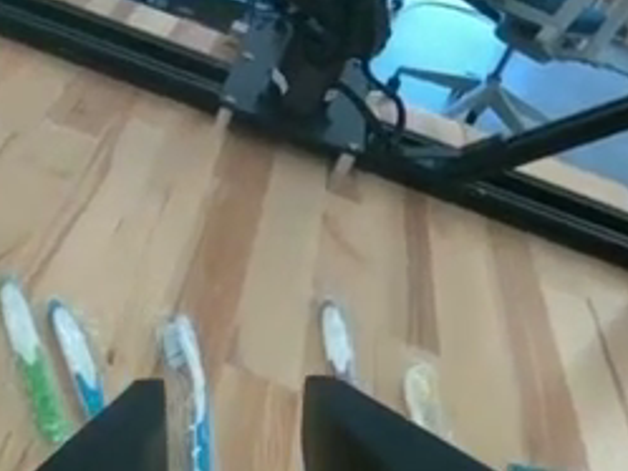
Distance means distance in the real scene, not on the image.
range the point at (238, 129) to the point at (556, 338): 29.3 cm.
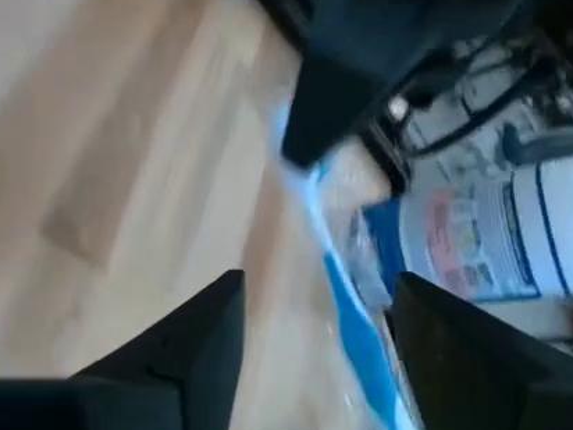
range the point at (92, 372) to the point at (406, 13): 12.6 cm.
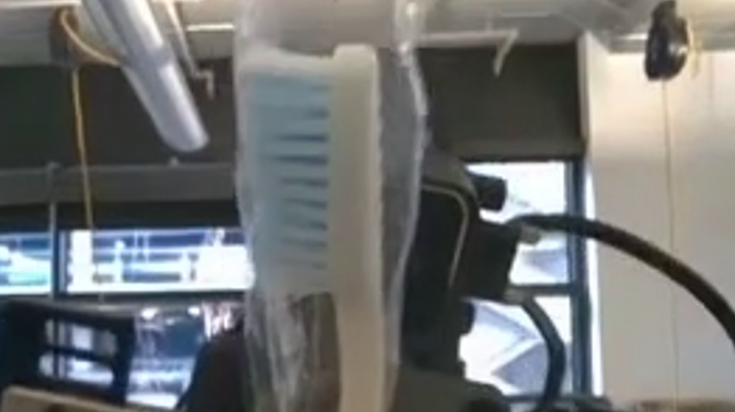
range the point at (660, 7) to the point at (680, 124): 56.5 cm.
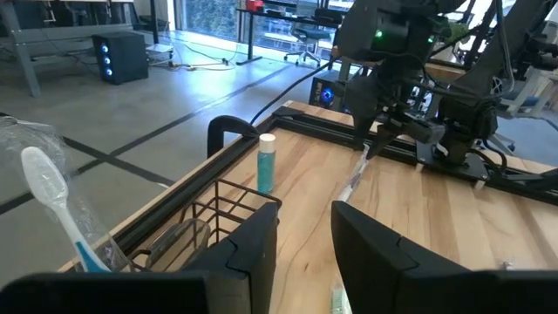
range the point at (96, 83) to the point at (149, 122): 127.3 cm.
